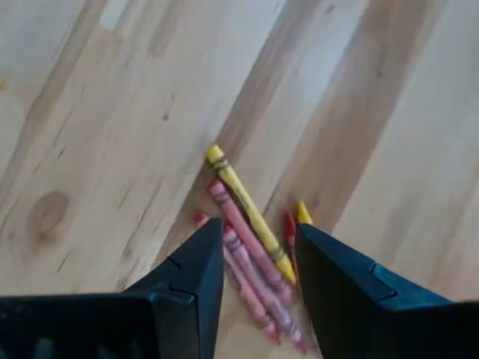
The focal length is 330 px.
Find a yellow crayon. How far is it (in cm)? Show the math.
Location: (215, 157)
Endpoints: (210, 149), (294, 283)
Apparent size = √((294 - 210)² + (283 - 149)²) = 158 px
Real size ≈ 9.4 cm
Depth = focal length · real size / apparent size = 330 · 9.4 / 158 = 19.6 cm
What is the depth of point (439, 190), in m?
0.201
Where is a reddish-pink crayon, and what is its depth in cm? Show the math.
Location: (217, 192)
Endpoints: (211, 181), (289, 301)
Apparent size = √((289 - 211)² + (301 - 181)²) = 143 px
Real size ≈ 8.6 cm
Depth = focal length · real size / apparent size = 330 · 8.6 / 143 = 19.8 cm
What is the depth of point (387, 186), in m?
0.198
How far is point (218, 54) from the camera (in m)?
0.185
